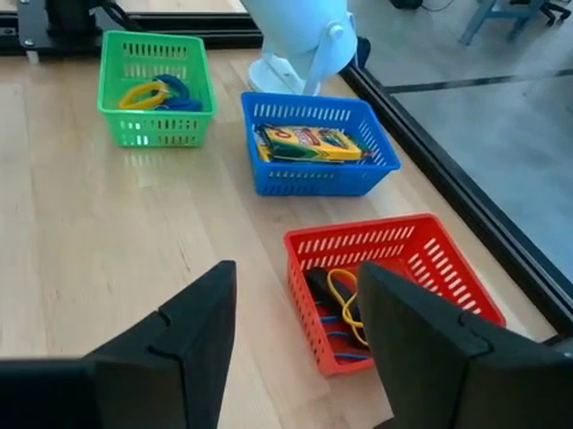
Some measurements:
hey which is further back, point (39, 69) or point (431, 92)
point (431, 92)

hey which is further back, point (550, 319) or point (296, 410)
point (550, 319)

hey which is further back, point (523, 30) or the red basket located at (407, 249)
point (523, 30)

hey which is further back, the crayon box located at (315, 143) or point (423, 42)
point (423, 42)

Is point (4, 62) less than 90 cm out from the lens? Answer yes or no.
yes

